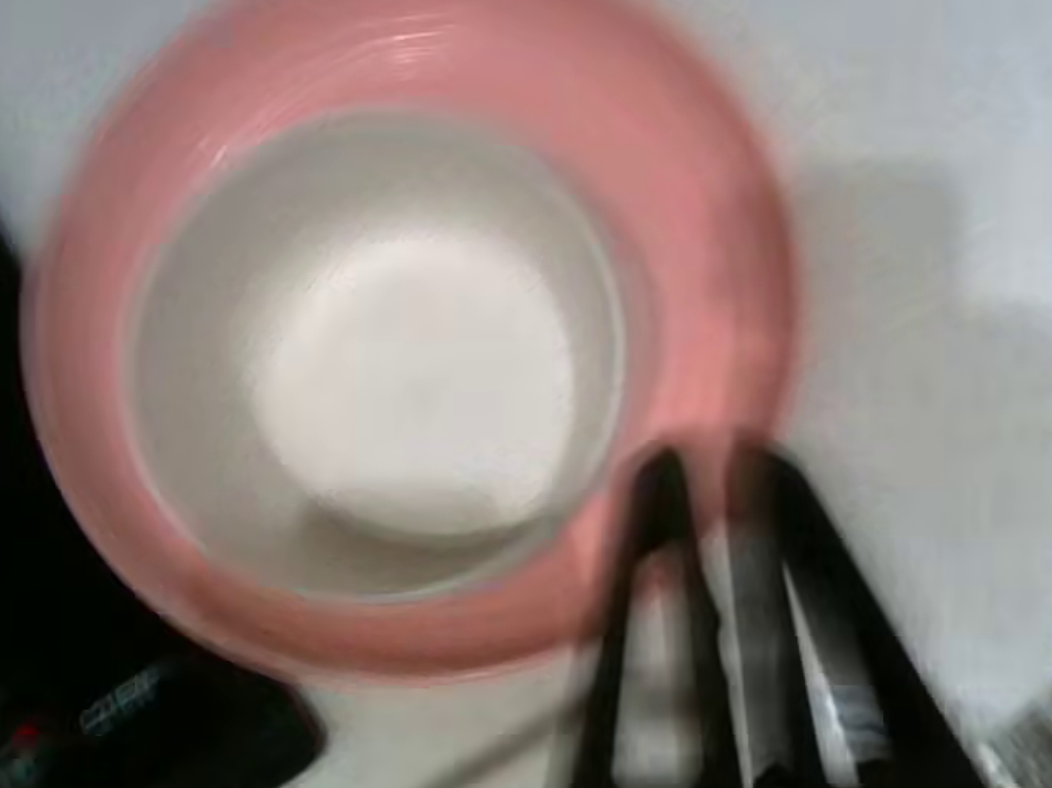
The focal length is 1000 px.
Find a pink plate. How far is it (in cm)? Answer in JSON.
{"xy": [131, 258], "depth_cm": 26.6}
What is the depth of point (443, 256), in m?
0.284
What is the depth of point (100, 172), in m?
0.263
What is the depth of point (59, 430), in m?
0.251
